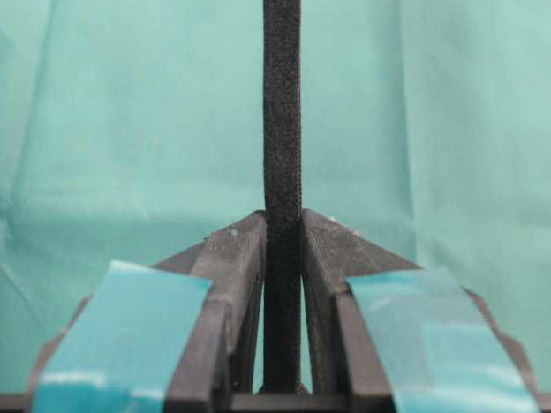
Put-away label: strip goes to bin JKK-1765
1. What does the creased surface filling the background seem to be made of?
Fabric
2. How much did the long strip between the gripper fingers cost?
The photo can't tell.
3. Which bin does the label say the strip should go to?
JKK-1765
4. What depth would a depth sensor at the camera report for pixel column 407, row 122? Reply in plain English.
The camera is 0.346 metres from pixel column 407, row 122.
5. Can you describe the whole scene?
Two dark gripper fingers with shiny teal patches reach in from the bottom of the view, one on each side of a narrow black strip. The strip runs straight up to the top of the photo. Behind it is a creased blue-green cloth.
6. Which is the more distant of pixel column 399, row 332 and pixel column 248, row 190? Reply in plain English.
Pixel column 248, row 190, I'd say.
